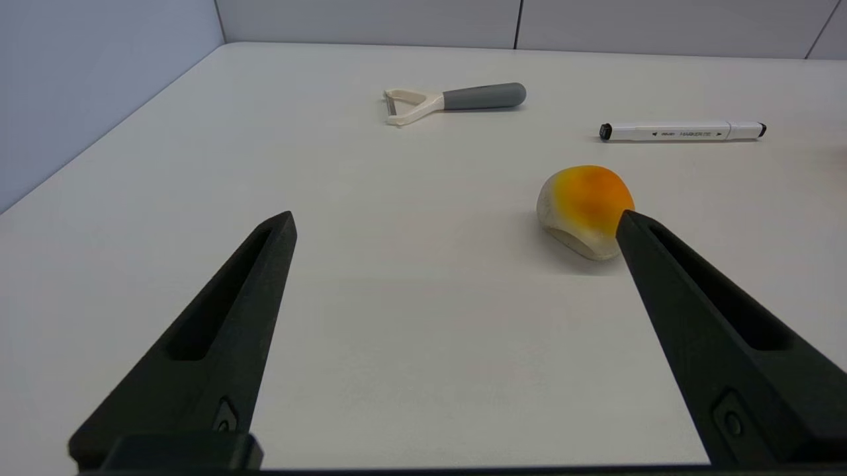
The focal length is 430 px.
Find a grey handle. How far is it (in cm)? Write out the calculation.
Pixel: (498, 94)
Endpoints: (444, 101), (525, 93)
Apparent size = sqrt((525 - 444)**2 + (101 - 93)**2) = 81 px
Physical size ~ 8.1 cm
Depth = focal length * physical size / apparent size = 430 * 8.1 / 81 = 43.0 cm
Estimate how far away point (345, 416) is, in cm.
18.6
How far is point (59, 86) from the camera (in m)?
0.332
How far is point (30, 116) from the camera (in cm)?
30.9
